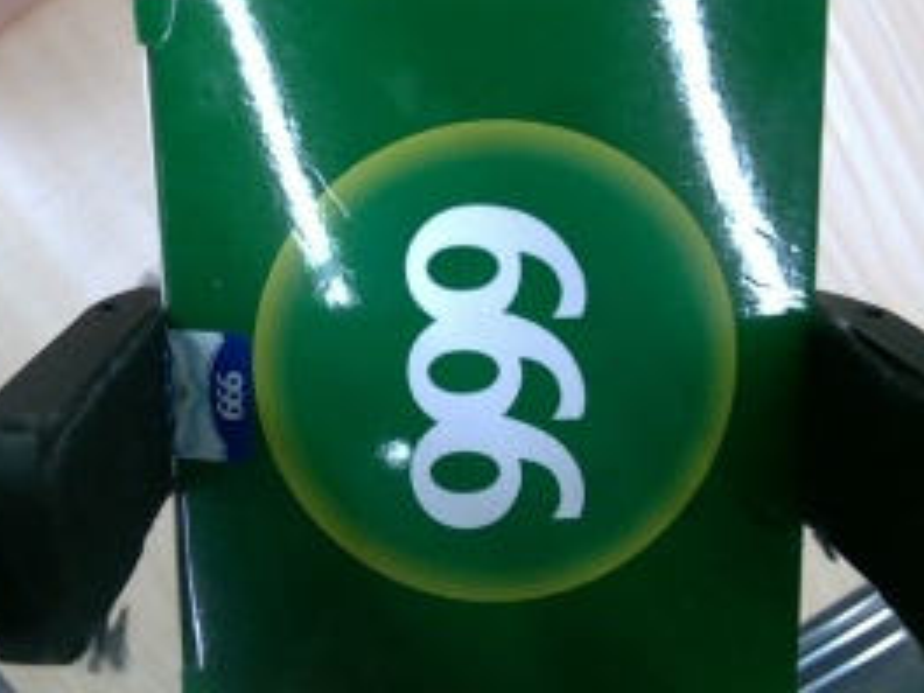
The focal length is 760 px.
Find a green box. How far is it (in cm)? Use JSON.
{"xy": [488, 162], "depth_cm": 8.3}
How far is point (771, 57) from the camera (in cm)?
8.1
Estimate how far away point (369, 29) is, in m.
0.082
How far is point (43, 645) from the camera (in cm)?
6.8
